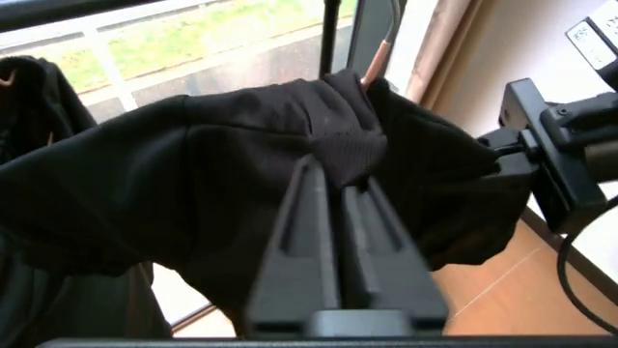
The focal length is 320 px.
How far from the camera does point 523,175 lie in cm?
25.0

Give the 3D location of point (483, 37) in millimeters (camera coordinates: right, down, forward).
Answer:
(767, -590, 1357)

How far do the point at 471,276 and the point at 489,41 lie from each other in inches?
40.00

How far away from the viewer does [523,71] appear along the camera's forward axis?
1293mm

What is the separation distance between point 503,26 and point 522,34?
8.1 centimetres

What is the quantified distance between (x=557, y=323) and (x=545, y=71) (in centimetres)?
100.3

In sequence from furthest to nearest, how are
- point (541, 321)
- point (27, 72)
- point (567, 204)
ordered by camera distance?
point (541, 321)
point (27, 72)
point (567, 204)

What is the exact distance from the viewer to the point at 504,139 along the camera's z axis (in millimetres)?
281

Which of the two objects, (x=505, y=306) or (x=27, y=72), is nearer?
(x=27, y=72)

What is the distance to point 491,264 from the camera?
1366 mm

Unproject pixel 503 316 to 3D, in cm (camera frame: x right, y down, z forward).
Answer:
(78.7, 57.3, 124.4)

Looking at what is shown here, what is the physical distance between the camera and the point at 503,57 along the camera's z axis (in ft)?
4.365

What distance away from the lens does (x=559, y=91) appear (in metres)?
1.235

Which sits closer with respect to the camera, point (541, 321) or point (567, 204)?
point (567, 204)

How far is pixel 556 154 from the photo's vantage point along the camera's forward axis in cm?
25.1

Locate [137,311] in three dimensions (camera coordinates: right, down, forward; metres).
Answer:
(-0.278, 0.228, 0.513)

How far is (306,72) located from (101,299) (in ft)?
3.714

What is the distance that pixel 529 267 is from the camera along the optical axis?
4.505 ft

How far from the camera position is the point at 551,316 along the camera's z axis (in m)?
1.250

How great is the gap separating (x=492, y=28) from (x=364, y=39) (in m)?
0.535

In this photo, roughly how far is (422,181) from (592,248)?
1.497 meters

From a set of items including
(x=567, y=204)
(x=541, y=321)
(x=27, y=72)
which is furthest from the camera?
(x=541, y=321)
